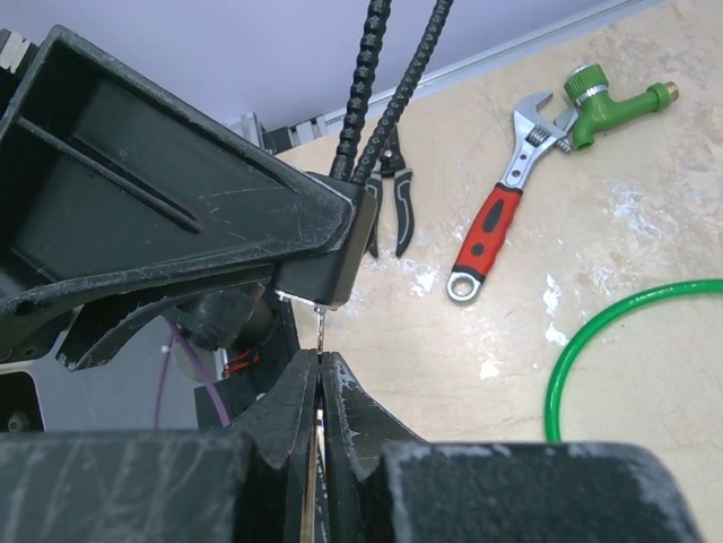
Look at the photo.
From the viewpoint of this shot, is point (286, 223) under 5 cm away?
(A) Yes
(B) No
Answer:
(B)
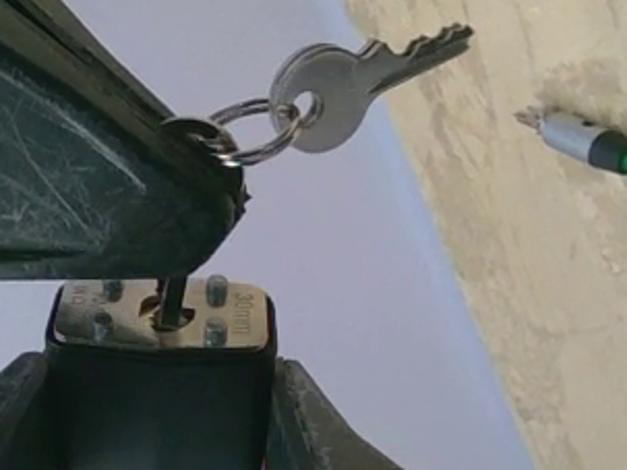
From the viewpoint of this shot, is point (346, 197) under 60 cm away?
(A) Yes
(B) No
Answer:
(B)
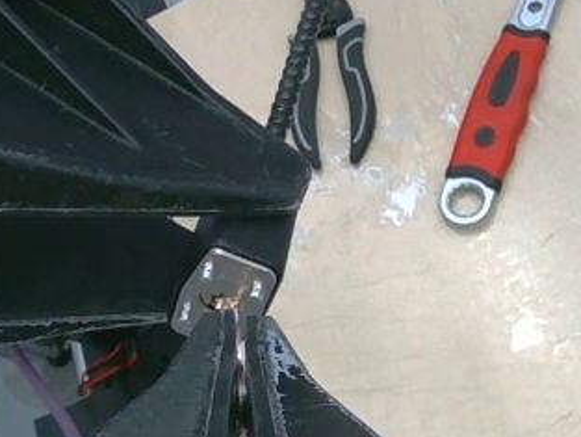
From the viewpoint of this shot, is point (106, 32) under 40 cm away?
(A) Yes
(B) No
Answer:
(A)
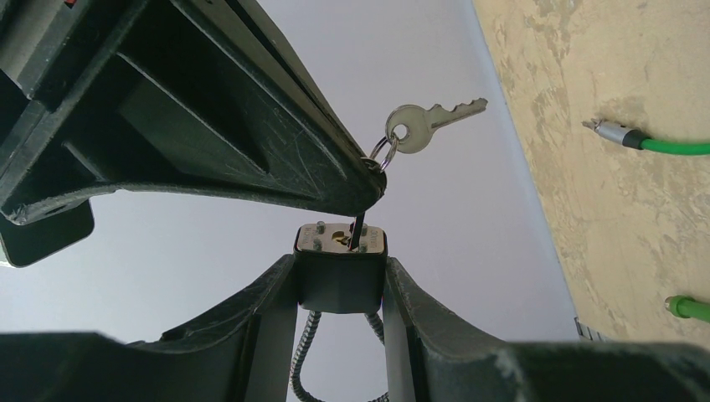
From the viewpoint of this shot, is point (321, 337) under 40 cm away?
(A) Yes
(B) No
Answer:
(B)
